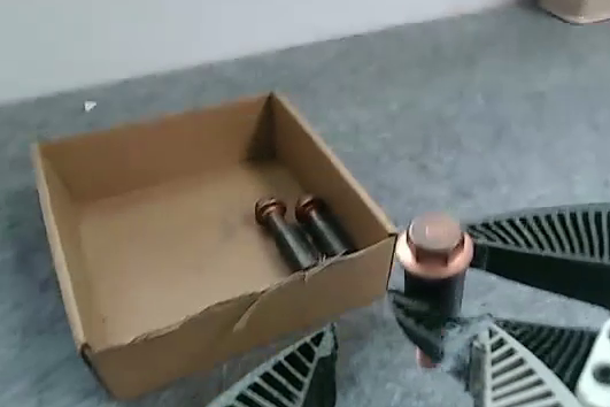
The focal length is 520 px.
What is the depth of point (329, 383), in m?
0.124
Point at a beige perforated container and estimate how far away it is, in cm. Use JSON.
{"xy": [576, 4], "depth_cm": 56.3}
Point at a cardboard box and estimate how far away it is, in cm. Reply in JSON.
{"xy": [175, 282], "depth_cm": 29.4}
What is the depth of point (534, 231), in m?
0.151
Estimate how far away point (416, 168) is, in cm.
38.3
